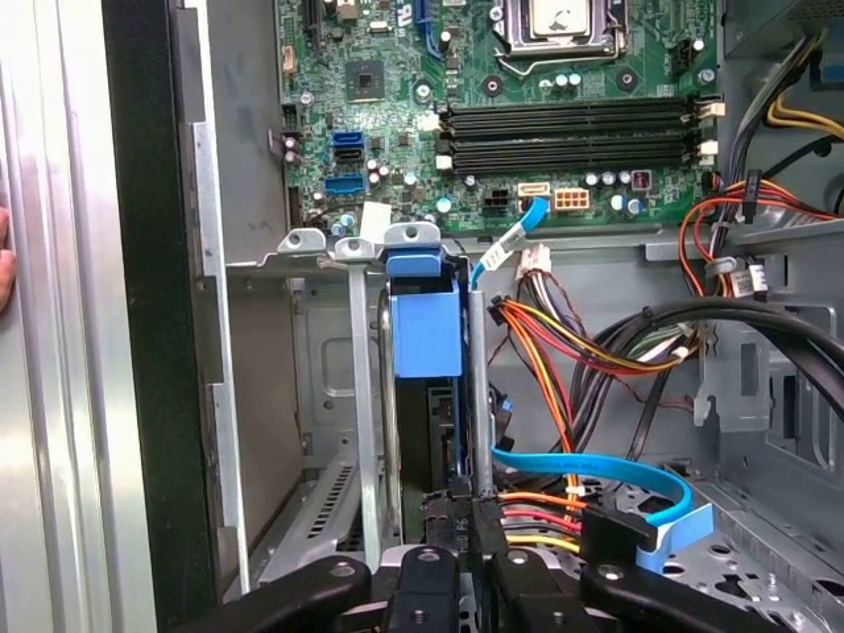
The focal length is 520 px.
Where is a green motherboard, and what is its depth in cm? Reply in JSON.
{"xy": [423, 108], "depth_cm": 29.6}
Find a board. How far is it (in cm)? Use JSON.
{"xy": [397, 121], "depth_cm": 29.7}
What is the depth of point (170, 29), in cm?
14.6
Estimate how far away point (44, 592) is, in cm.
34.2
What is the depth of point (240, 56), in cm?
24.9
